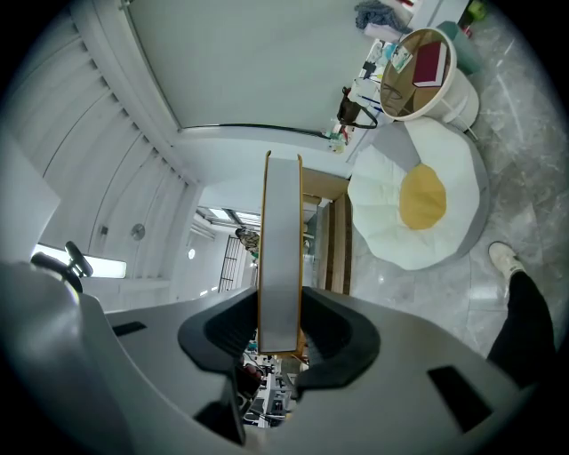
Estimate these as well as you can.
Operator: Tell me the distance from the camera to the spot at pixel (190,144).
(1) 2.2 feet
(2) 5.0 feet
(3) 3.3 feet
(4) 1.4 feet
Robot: 2
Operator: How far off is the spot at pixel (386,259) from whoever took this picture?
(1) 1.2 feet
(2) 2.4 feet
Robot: 2
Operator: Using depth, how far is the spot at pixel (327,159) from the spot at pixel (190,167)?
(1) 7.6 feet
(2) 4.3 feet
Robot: 1
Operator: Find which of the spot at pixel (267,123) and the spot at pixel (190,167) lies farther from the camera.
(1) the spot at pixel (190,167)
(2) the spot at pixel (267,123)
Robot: 1
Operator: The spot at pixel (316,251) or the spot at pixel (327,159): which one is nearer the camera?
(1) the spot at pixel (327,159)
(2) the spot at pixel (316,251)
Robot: 1
